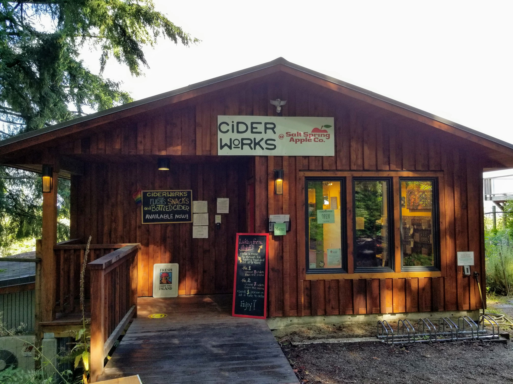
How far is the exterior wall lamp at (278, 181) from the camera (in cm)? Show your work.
Endpoints: (278, 169), (278, 194)
Actual size ≈ 38.0 cm
Size in pixels = 194 − 169 = 25 px
Focal length ≈ 390 px
Depth = focal length × actual size / size in pixels = 390 × 38.0 / 25 = 592.8 cm
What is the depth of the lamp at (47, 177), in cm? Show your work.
Endpoints: (47, 165), (46, 192)
Actual size ≈ 38.7 cm
Size in pixels = √((47 − 46)² + (192 − 165)²) = 27 px
Depth = focal length × actual size / size in pixels = 390 × 38.7 / 27 = 559.0 cm
